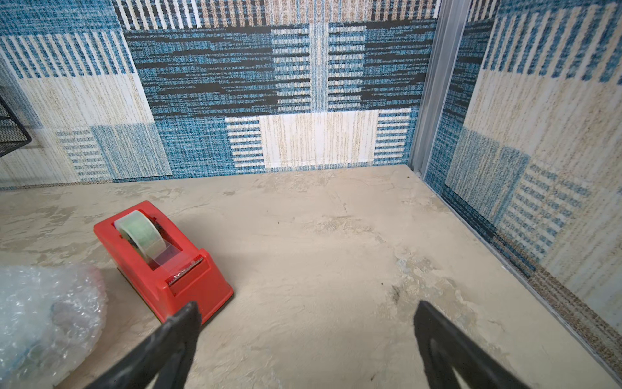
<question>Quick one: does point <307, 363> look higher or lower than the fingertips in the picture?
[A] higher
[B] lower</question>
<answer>[B]</answer>
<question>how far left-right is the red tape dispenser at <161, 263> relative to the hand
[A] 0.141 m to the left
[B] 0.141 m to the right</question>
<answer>[A]</answer>
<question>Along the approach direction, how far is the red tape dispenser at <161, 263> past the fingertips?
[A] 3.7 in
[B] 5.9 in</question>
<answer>[A]</answer>
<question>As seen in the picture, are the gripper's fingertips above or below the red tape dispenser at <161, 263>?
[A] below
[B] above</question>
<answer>[A]</answer>
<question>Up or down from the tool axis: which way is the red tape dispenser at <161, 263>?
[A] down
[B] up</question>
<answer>[A]</answer>
